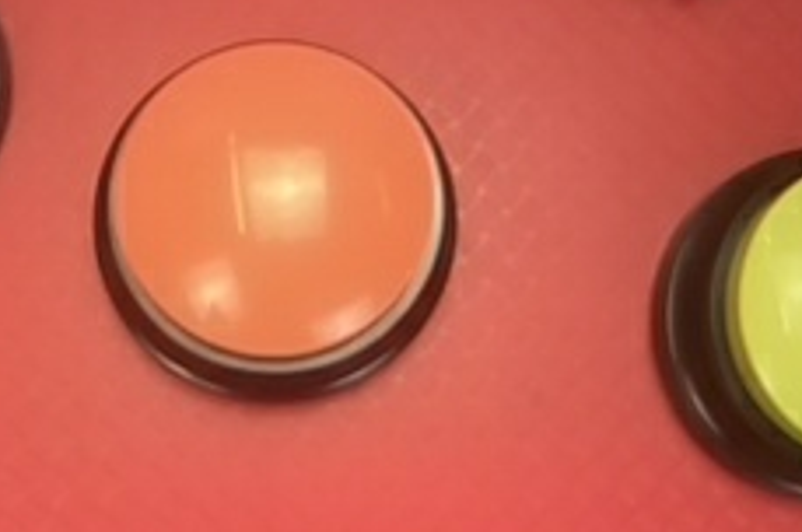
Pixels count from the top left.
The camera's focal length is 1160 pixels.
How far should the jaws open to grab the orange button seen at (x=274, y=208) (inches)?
I'd say 3.1 in.
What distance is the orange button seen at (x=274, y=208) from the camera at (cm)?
25.7 cm from the camera.
